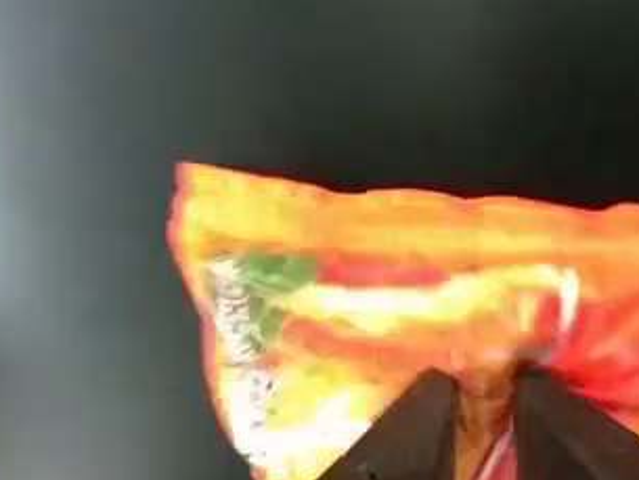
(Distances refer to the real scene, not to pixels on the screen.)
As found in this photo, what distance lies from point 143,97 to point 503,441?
7.9 cm

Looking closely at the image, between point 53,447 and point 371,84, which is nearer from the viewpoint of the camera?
point 371,84

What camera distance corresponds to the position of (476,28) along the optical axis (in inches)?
3.93

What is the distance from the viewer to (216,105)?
0.115 meters

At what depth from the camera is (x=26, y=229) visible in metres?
0.133

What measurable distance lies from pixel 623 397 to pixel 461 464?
2.5cm

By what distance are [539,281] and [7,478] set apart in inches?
5.09

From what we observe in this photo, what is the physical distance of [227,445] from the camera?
0.461 ft

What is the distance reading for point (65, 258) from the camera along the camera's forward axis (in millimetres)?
133

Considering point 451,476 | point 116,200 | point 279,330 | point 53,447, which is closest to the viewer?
point 451,476

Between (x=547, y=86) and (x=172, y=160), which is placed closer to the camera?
(x=547, y=86)

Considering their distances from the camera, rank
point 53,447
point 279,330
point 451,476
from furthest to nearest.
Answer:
point 53,447 → point 279,330 → point 451,476

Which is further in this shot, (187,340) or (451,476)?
(187,340)

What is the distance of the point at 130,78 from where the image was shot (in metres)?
0.117

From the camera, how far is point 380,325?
0.322 feet

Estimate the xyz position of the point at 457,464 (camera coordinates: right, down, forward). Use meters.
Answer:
(0.020, 0.033, 0.096)

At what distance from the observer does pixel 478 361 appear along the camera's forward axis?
0.309 ft

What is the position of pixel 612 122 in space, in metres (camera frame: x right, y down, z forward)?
(0.045, -0.018, 0.099)

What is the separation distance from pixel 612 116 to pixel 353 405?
0.059 meters

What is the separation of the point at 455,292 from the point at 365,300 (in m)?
0.013

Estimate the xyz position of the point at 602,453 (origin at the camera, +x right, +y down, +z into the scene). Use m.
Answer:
(0.031, 0.023, 0.070)

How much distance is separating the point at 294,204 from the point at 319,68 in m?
0.022

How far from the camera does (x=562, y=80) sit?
0.099m
